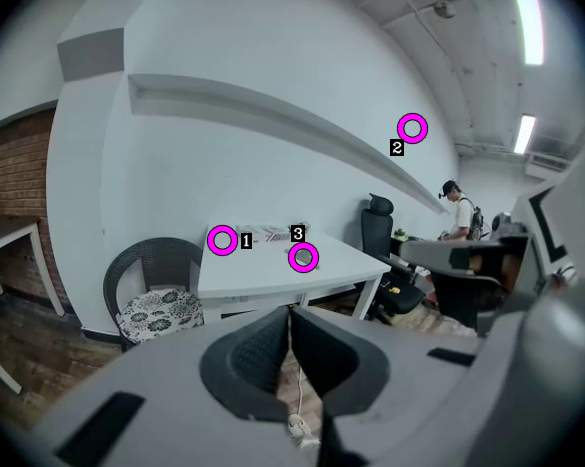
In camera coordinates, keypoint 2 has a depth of 126.0 centimetres.
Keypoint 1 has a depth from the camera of 65.0 centimetres.
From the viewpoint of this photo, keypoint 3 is 60.6 centimetres away.
